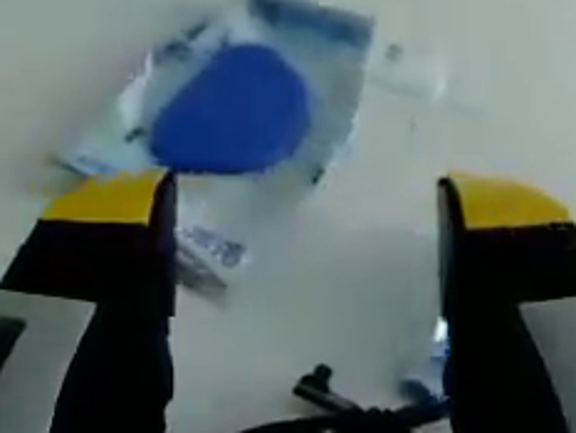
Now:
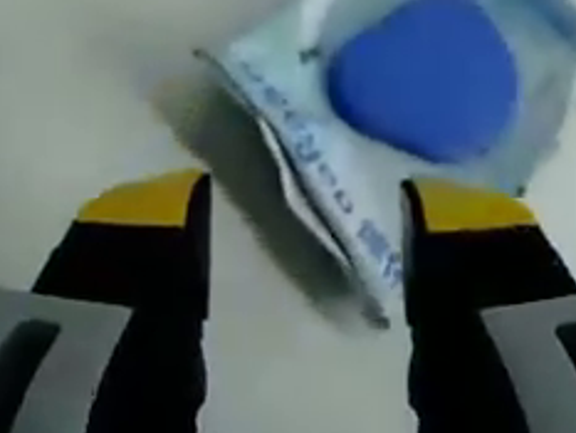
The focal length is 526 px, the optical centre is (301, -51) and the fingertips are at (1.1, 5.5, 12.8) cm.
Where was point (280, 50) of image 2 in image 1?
[110, 140]
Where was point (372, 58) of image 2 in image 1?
[181, 121]
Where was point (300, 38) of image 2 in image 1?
[124, 126]
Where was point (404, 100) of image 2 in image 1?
[212, 142]
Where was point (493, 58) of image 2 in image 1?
[281, 82]
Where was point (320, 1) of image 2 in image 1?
[132, 96]
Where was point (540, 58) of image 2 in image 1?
[325, 67]
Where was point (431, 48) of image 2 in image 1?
[228, 94]
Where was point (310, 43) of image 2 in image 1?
[132, 126]
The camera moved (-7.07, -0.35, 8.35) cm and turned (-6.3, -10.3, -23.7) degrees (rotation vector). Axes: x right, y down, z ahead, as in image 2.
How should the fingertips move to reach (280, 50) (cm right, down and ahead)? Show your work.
In image 1: (110, 140)
Lens distortion: too large to triangulate
Depth by eye ≈ 18.1 cm
Right of the camera = (x - centre x) × depth / focal length = (280 - 301) × 18.1 / 526 = -0.7 cm
Down from the camera = (y - centre y) × depth / focal length = (50 - (-51)) × 18.1 / 526 = 3.5 cm
Offset = (right, down, depth) - fingertips = (-0.7, 3.5, 18.1) - (1.1, 5.5, 12.8) = (-1.8, -2.0, 5.3) cm
Between the fingers? no
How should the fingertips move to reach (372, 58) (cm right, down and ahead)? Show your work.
In image 1: (181, 121)
Lens distortion: too large to triangulate
Depth by eye ≈ 20.0 cm
Right of the camera = (x - centre x) × depth / focal length = (372 - 301) × 20.0 / 526 = 2.7 cm
Down from the camera = (y - centre y) × depth / focal length = (58 - (-51)) × 20.0 / 526 = 4.1 cm
Offset = (right, down, depth) - fingertips = (2.7, 4.1, 20.0) - (1.1, 5.5, 12.8) = (1.6, -1.4, 7.2) cm
Between the fingers? no
